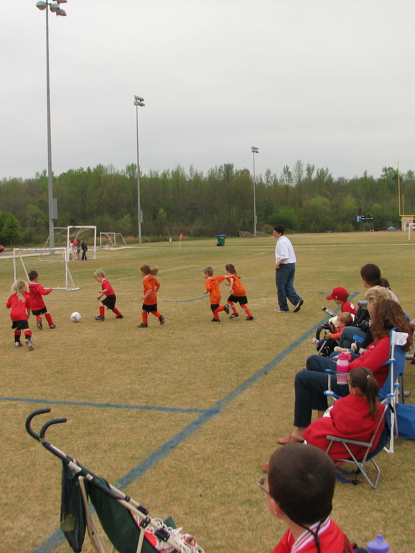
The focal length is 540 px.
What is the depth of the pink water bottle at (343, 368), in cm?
452.7
